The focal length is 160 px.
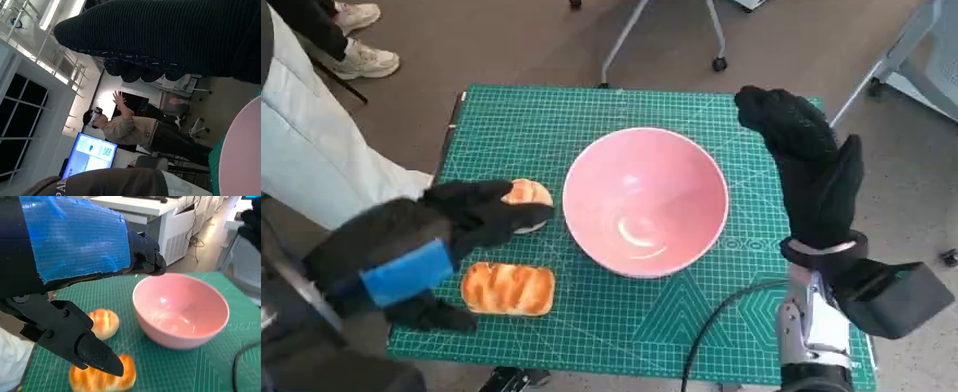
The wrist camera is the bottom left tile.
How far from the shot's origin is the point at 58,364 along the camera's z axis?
0.314 metres

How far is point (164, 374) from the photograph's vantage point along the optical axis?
307 millimetres

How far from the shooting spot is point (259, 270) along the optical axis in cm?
96.6

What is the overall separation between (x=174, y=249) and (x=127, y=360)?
171.4 centimetres

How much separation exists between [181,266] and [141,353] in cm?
172.1

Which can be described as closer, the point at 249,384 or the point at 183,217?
the point at 249,384

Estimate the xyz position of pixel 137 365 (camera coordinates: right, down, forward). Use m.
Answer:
(0.015, 0.141, 0.318)

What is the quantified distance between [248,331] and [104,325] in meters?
0.350

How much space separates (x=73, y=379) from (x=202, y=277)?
0.515 metres

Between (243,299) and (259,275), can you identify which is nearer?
(243,299)

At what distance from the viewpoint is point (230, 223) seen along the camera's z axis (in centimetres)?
98.8

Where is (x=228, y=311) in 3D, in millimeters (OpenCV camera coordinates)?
(182, 32, 294)

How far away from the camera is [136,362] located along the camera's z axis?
323 millimetres

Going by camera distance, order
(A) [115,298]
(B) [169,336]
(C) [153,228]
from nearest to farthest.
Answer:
(B) [169,336]
(A) [115,298]
(C) [153,228]

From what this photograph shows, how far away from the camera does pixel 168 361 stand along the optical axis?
12.83 inches

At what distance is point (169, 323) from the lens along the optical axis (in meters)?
0.395

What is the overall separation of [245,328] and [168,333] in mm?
266

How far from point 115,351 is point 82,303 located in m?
0.180

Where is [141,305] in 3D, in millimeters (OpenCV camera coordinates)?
(26, 23, 361)

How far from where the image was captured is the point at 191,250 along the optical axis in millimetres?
2262

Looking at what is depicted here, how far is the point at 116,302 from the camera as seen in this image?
46.1cm

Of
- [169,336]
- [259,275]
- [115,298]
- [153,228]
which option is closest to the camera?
[169,336]

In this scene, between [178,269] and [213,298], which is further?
[178,269]
